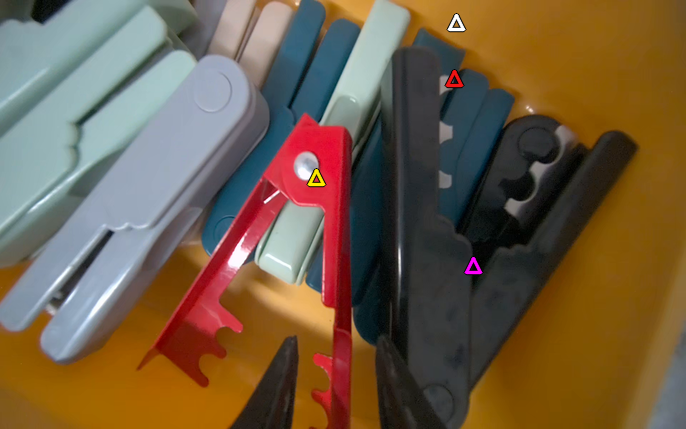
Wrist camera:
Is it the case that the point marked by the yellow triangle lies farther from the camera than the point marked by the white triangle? no
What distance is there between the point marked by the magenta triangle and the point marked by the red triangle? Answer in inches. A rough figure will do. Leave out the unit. 3
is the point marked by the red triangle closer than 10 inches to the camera yes
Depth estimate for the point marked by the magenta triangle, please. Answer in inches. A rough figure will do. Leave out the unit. 4
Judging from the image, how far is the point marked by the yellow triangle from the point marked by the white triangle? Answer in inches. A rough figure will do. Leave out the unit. 4
